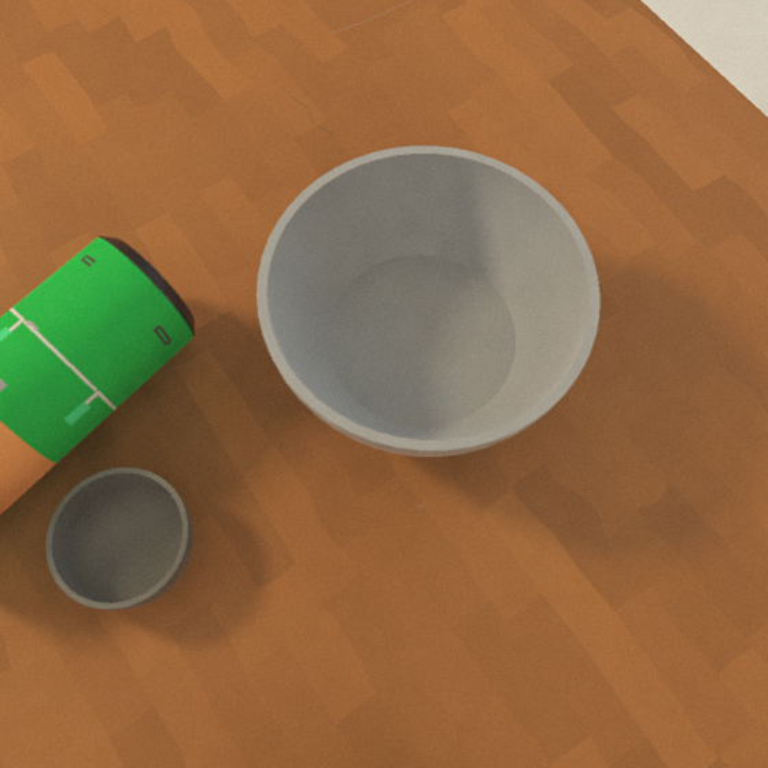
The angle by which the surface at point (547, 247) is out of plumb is 17 degrees.
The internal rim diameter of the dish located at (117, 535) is 0.047 meters.
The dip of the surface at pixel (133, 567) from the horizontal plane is 0 degrees.
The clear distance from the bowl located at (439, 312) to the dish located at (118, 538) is 0.058 meters.
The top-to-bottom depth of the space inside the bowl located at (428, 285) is 0.045 meters.
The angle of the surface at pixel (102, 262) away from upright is 81 degrees.
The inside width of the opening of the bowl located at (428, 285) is 0.118 meters.
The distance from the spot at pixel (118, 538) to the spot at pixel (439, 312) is 0.158 meters.
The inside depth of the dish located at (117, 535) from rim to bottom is 0.015 meters.
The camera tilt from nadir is 21 degrees.
